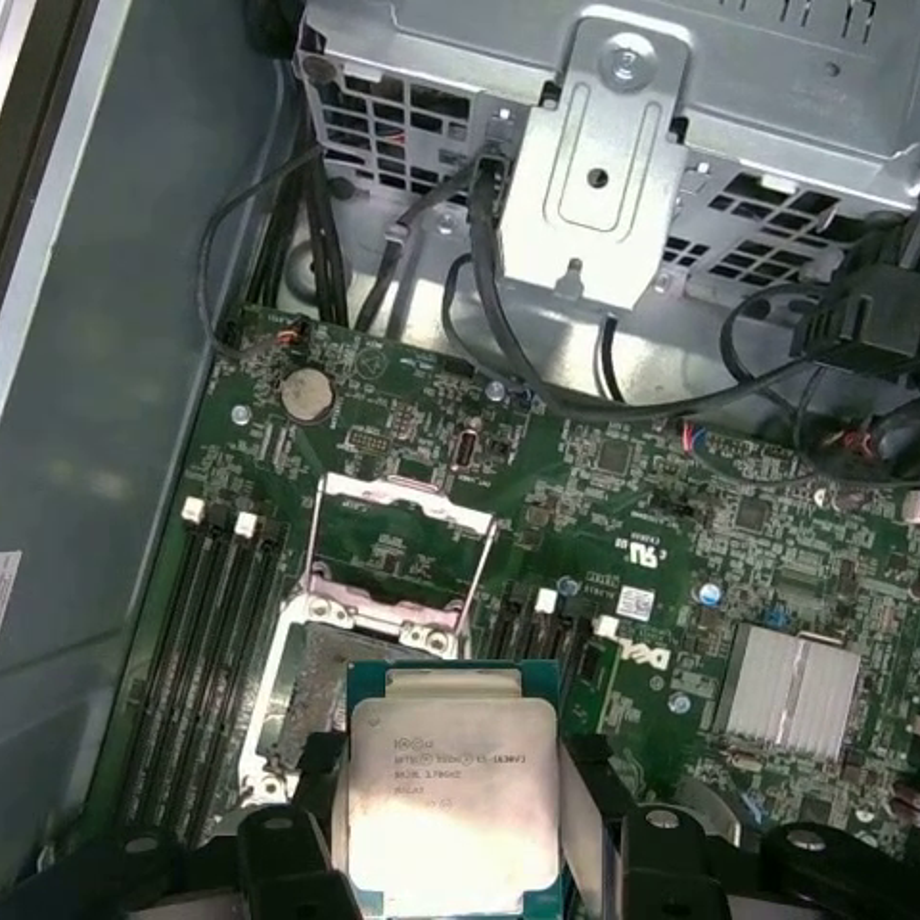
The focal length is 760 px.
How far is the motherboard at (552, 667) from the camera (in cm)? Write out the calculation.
Real size ≈ 30.2 cm
Opposite edges: (154, 561), (906, 761)
Size in pixels = √((906 - 154)² + (761 - 561)²) = 778 px
Depth = focal length · real size / size in pixels = 760 · 30.2 / 778 = 29.5 cm
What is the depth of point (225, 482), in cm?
29.8
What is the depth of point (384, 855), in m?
0.15
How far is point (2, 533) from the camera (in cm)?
17.4
